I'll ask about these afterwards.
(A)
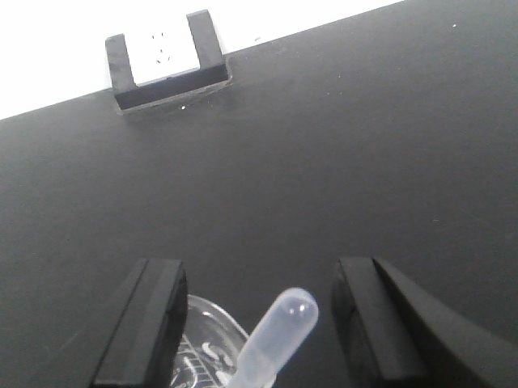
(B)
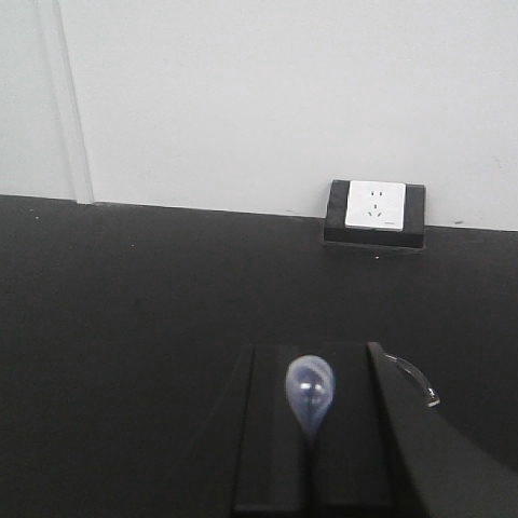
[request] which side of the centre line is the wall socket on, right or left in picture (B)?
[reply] right
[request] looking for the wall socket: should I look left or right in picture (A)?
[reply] left
